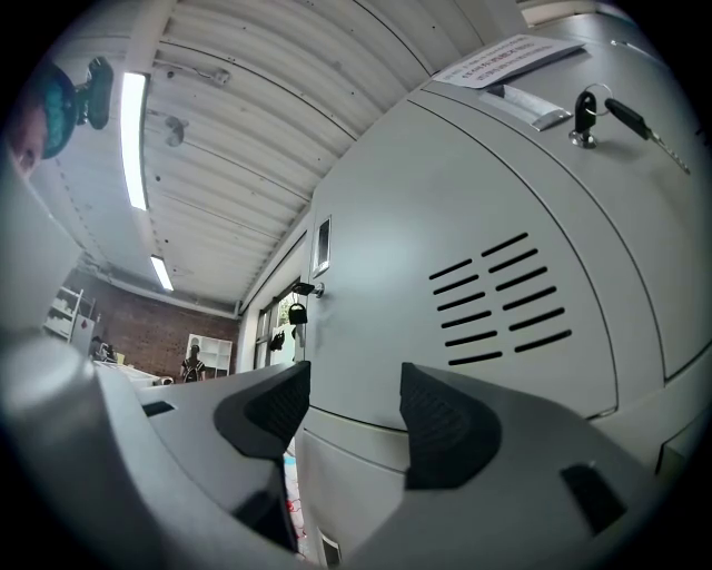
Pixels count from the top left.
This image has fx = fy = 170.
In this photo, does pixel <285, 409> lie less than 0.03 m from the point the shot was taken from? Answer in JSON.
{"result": false}
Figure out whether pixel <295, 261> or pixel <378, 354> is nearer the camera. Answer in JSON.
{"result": "pixel <378, 354>"}
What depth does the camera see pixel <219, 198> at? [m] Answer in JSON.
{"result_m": 1.35}
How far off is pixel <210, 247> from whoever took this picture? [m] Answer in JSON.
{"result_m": 1.95}
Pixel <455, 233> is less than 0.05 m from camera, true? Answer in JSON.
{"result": false}
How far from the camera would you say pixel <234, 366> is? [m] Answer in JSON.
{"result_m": 3.22}
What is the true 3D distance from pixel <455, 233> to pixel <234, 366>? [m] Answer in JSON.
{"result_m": 4.75}
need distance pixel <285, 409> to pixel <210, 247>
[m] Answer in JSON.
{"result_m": 2.83}
